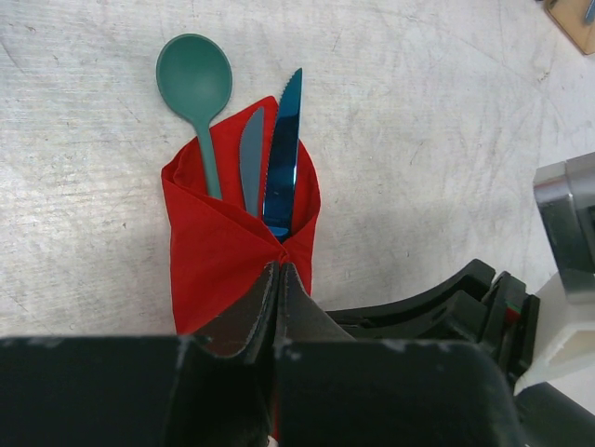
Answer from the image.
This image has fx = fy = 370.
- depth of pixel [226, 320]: 8.6 cm
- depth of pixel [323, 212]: 24.7 cm
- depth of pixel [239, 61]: 22.4 cm
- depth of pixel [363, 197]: 25.9 cm
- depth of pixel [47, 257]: 18.4 cm
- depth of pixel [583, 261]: 10.4 cm
